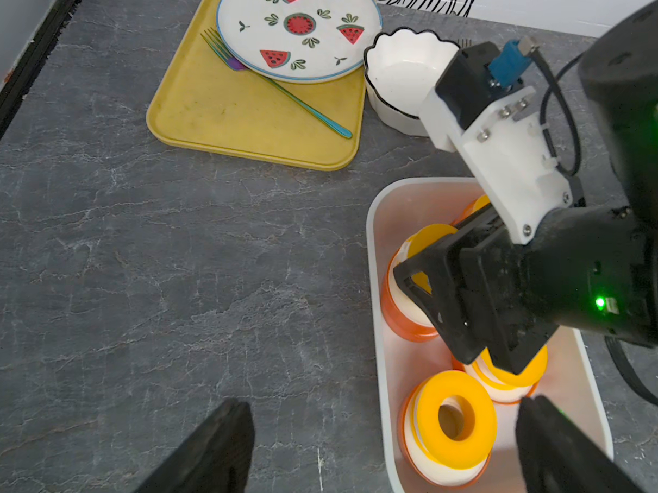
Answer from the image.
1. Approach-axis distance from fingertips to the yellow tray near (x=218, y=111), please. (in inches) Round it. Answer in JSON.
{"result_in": 14}
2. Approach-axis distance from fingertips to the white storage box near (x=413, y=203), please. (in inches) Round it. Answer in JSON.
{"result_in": 10}
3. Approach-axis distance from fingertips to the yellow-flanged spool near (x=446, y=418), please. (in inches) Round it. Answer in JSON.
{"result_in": 5}
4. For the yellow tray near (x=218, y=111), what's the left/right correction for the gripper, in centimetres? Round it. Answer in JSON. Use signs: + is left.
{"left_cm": 18}
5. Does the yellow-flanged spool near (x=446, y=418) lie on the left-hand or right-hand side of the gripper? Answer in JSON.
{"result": "right"}
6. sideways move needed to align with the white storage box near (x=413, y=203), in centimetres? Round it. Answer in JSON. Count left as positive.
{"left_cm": -3}
